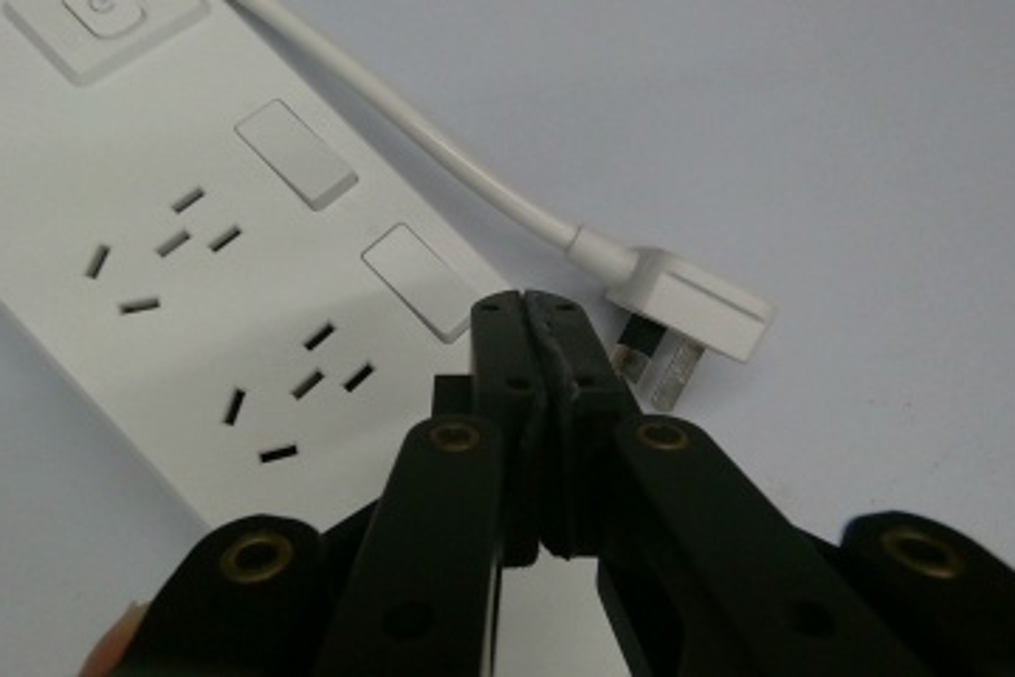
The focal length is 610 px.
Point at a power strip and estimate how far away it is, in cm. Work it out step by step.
Pixel: (241, 283)
Edges: (48, 350), (318, 98)
Size in pixels = sqrt((318 - 48)^2 + (350 - 98)^2) = 369 px
Actual size ≈ 8.4 cm
Depth = focal length * actual size / size in pixels = 610 * 8.4 / 369 = 13.9 cm
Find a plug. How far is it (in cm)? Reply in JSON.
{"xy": [675, 297], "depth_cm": 14.9}
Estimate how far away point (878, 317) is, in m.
0.197
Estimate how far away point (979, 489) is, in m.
0.186
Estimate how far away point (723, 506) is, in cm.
6.3
